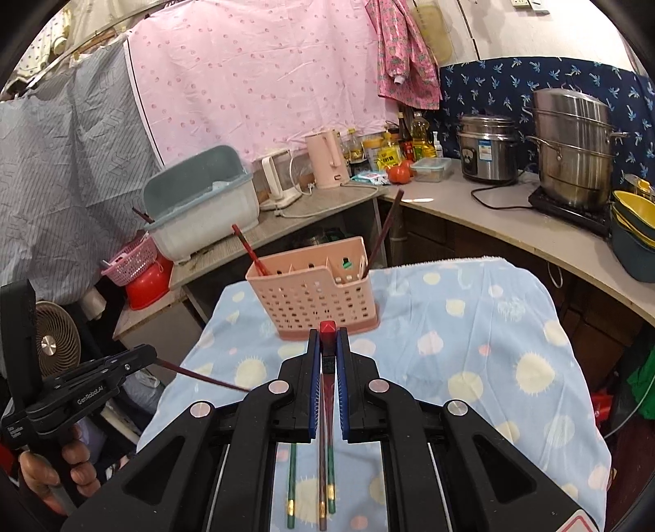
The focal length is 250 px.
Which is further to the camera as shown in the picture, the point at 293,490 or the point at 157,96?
the point at 157,96

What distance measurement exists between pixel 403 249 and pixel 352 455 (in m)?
0.980

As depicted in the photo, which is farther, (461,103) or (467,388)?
(461,103)

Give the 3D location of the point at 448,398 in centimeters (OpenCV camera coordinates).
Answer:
(15.4, 15.9, 27.6)

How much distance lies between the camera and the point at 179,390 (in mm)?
392

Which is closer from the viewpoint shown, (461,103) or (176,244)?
(176,244)

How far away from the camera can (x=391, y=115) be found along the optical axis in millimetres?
1123

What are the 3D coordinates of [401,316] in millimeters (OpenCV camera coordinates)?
(125, 71, 424)

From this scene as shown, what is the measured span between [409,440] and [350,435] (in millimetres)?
18

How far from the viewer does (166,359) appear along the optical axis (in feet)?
2.597

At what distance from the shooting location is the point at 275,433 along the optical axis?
61mm

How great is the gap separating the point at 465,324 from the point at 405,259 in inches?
32.46

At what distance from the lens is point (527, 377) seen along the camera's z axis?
0.246m

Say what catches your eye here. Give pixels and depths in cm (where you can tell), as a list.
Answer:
- fan (55, 340)
- bright red chopstick (328, 328)
- pink perforated utensil basket (312, 295): 38.6 cm

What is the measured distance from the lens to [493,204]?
63.8 cm

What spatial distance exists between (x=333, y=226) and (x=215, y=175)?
21.06 inches

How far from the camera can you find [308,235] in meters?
0.988

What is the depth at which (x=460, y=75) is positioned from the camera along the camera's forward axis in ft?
2.575
